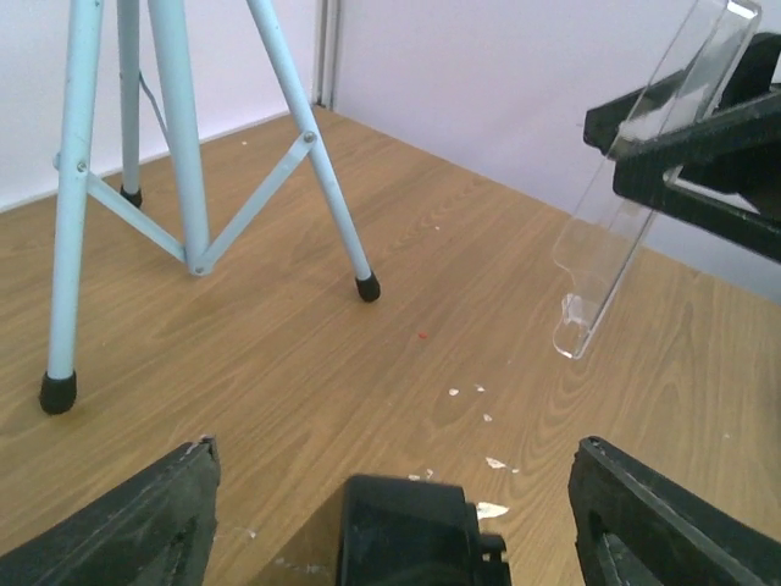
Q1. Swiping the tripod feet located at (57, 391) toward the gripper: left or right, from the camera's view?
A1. right

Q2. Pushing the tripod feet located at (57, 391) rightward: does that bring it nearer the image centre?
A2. yes

